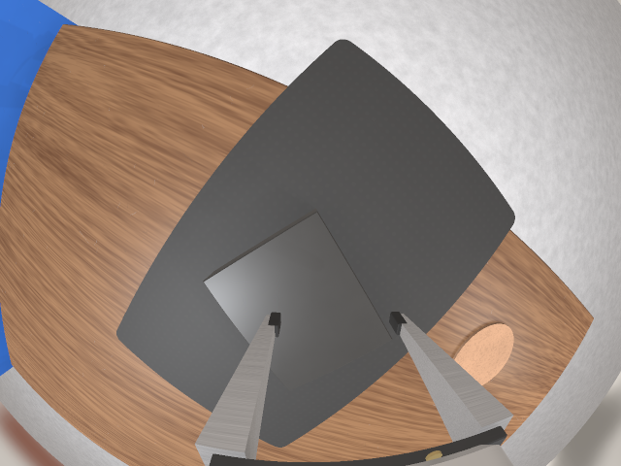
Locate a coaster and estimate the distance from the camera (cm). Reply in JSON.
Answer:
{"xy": [485, 351], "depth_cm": 25.3}

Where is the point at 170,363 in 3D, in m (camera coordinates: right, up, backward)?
(-0.164, -0.153, -0.250)

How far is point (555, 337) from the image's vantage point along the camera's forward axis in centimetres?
26.2

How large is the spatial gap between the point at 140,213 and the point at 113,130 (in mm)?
99

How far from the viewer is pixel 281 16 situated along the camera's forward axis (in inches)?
30.42

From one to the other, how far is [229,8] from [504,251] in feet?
3.950

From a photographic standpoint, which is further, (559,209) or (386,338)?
(559,209)

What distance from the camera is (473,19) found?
30.06 inches

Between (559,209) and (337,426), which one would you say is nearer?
(337,426)

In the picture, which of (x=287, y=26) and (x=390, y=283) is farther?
(x=287, y=26)

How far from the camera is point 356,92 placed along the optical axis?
0.210m

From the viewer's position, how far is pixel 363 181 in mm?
223

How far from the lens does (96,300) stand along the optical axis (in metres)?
0.238

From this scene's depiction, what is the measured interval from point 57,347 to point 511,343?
673 mm

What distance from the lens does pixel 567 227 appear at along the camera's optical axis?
925 mm

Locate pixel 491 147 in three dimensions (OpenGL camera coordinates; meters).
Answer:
(0.747, 0.354, -0.863)

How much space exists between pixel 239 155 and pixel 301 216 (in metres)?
0.077

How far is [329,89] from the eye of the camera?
0.209 m
